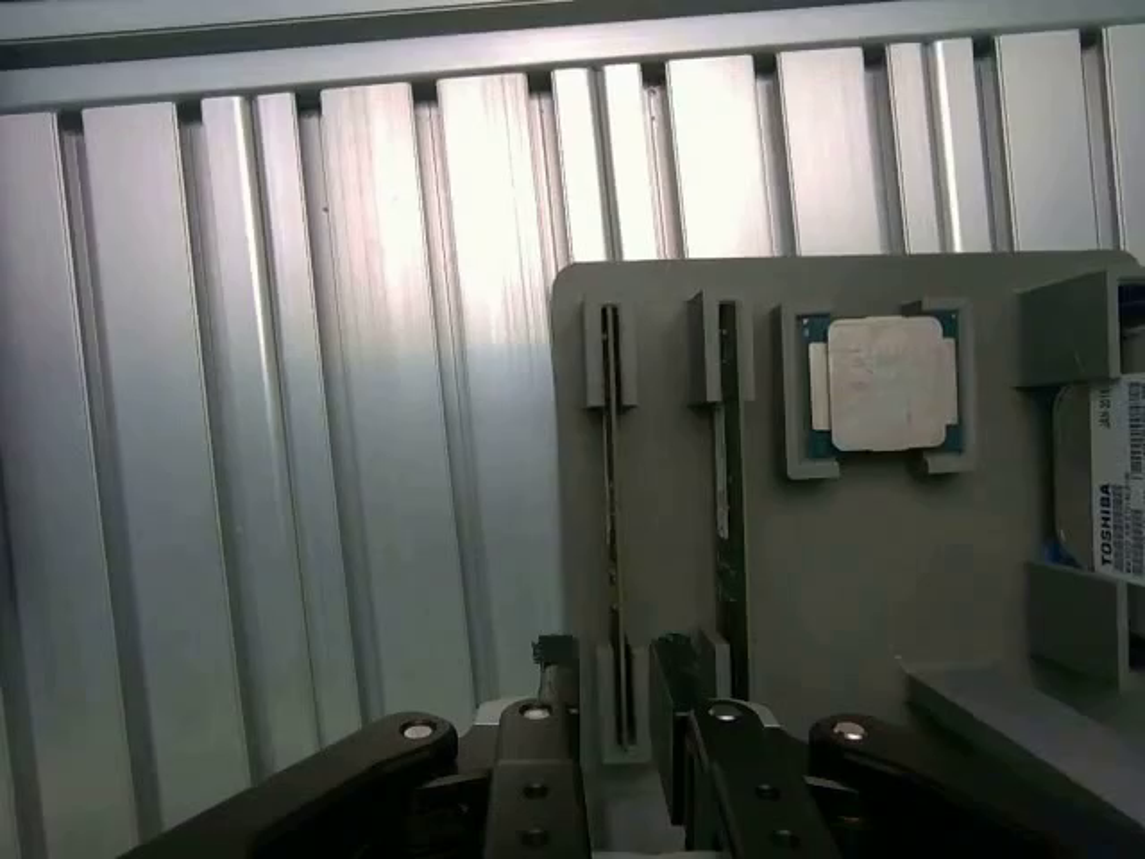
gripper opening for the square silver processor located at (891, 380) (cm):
4
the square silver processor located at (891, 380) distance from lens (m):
0.23
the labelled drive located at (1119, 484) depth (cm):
21
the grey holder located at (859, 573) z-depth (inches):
9
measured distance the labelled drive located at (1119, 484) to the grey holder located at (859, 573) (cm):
8
